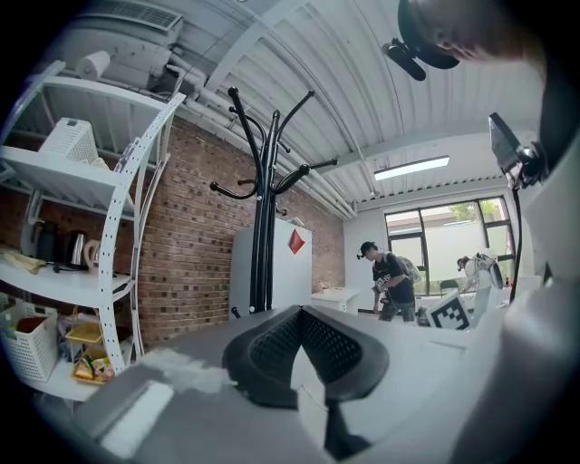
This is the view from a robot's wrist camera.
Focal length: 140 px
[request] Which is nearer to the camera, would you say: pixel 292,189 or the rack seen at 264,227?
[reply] The rack seen at 264,227, I think.
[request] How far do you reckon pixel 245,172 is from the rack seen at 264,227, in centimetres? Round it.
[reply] Around 148 cm, point to point.
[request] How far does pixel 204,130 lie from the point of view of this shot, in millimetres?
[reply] Its depth is about 1089 mm.
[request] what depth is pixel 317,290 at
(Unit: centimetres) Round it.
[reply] Maybe 228 cm.
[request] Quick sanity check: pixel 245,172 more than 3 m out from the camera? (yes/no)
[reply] no
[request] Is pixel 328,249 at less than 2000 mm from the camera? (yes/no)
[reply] no
